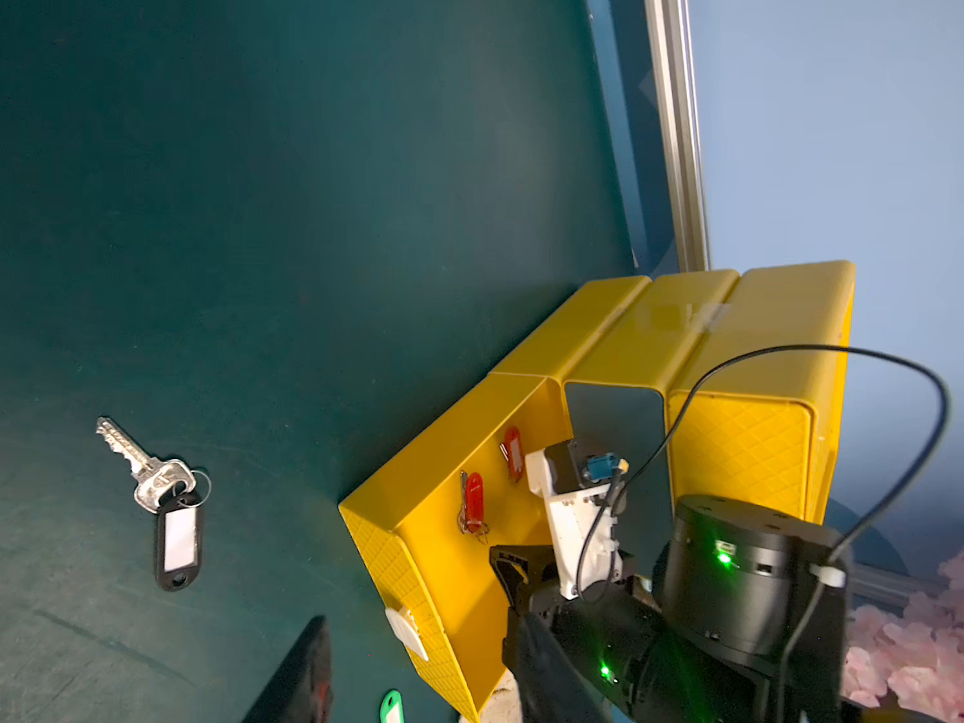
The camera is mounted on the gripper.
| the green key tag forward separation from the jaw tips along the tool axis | 126 millimetres |
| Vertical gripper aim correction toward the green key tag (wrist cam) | down |
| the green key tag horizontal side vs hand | left |
